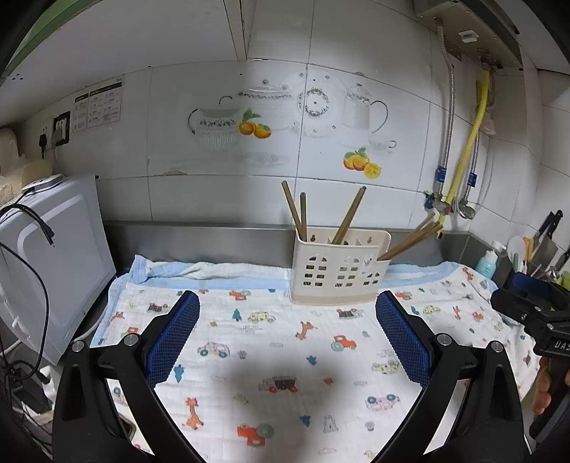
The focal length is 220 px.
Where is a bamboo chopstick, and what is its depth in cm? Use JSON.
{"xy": [341, 232], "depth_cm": 35.5}
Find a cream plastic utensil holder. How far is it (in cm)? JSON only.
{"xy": [329, 274], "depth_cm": 39.4}
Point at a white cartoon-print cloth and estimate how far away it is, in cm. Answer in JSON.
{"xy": [274, 380], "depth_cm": 26.5}
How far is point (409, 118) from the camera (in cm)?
42.4
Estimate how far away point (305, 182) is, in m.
0.466
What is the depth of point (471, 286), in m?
0.475
